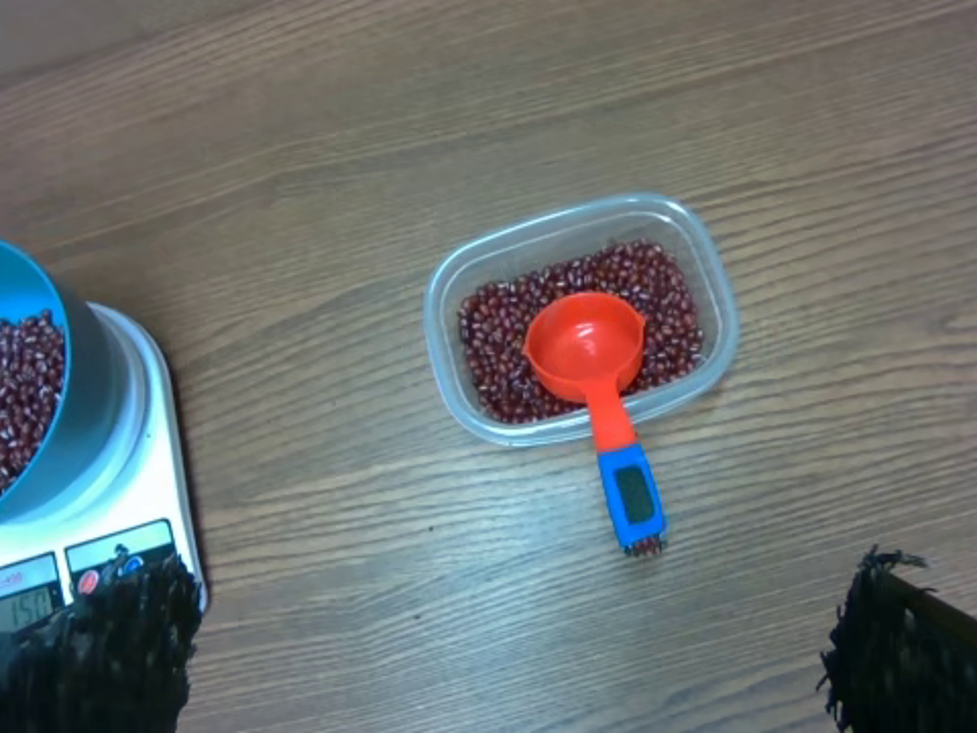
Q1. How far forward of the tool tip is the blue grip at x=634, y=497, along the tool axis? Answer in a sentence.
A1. The gripper's remaining advance to be level with the blue grip at x=634, y=497 is 17 cm.

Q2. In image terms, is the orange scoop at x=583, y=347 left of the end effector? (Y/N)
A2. N

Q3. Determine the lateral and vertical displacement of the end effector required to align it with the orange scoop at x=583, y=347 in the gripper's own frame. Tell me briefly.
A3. It's 3 cm right and 8 cm down.

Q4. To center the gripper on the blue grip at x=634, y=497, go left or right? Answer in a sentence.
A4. Relative to the end effector, the blue grip at x=634, y=497 falls on the right.

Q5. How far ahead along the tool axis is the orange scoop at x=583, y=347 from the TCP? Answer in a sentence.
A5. The gripper's remaining advance to be level with the orange scoop at x=583, y=347 is 28 cm.

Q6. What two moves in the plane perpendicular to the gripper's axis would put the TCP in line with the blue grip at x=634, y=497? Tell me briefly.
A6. Move the gripper 5 cm right and 11 cm down.

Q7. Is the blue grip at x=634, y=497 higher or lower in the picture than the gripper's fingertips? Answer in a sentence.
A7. In the picture, the blue grip at x=634, y=497 appears higher than the gripper's fingertips.

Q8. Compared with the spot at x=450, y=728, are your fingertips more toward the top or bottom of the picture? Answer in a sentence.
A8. The fingertips are closer to the top edge than the spot at x=450, y=728.

